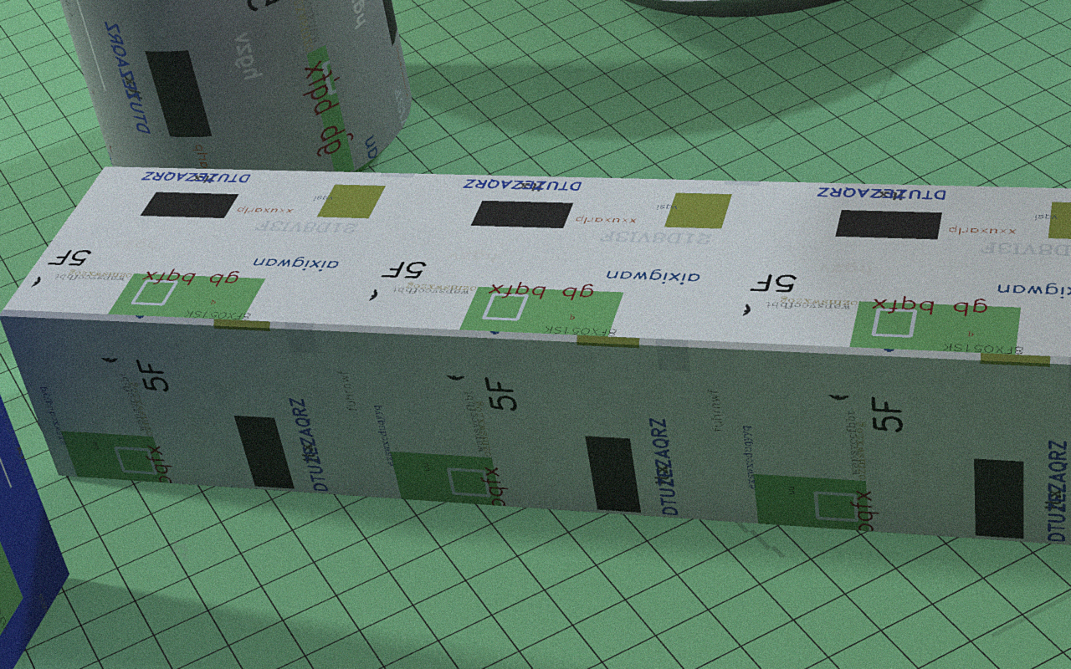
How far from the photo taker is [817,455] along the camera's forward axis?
1.094 feet

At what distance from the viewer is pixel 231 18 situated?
0.409m

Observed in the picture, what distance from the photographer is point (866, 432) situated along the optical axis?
12.91 inches

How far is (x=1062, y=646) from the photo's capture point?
317mm

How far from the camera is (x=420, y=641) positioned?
337mm

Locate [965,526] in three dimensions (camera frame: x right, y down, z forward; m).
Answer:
(0.069, 0.031, 0.335)

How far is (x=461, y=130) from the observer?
1.504ft

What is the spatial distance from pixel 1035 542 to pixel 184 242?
0.154 m

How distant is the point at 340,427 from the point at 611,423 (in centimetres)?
4.8

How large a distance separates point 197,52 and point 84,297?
0.074 meters

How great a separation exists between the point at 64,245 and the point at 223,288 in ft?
0.120

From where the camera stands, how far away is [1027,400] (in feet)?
1.037

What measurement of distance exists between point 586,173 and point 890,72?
2.82 inches

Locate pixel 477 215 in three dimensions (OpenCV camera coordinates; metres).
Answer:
(-0.010, -0.021, 0.362)

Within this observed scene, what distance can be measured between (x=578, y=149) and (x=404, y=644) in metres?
0.144

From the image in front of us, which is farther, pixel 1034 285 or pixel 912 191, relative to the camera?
pixel 912 191

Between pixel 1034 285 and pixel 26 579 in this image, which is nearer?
pixel 1034 285

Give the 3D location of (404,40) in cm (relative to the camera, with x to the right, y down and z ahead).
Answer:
(-3.1, -6.9, 49.4)

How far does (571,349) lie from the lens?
0.332m

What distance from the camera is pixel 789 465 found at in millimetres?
336
